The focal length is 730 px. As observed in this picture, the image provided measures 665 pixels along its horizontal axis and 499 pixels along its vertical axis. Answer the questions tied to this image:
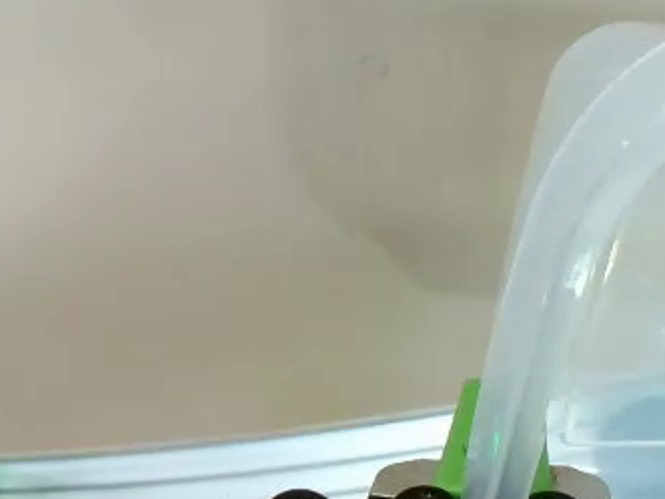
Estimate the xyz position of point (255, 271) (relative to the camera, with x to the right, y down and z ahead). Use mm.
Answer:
(-30, 8, 281)

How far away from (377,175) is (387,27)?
0.179 feet

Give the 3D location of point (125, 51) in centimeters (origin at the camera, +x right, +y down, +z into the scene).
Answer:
(-7.5, -6.9, 24.4)

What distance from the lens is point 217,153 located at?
0.261 m

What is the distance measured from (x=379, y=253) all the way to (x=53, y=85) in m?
0.139

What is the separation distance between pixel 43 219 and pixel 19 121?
0.129 feet

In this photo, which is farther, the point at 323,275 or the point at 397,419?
the point at 397,419

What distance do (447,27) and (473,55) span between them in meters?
0.014

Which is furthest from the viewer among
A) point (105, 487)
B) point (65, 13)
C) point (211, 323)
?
point (105, 487)

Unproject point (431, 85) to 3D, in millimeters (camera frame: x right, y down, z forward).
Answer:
(34, -58, 252)

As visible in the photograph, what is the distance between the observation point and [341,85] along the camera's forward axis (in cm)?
25.1

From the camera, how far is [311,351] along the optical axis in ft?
0.977

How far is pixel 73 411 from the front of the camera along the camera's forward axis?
30.9 cm

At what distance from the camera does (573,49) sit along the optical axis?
24.6 centimetres

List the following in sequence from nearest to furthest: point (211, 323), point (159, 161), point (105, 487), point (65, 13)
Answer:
point (65, 13), point (159, 161), point (211, 323), point (105, 487)

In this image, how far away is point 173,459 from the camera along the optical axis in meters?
0.497

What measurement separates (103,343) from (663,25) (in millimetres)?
256

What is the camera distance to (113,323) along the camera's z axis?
0.290 m

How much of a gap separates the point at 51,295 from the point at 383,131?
0.150 meters

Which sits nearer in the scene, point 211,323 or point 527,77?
point 527,77

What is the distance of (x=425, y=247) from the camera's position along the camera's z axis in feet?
0.914

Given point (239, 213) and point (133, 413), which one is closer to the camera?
point (239, 213)

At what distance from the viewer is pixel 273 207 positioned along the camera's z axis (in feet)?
0.887
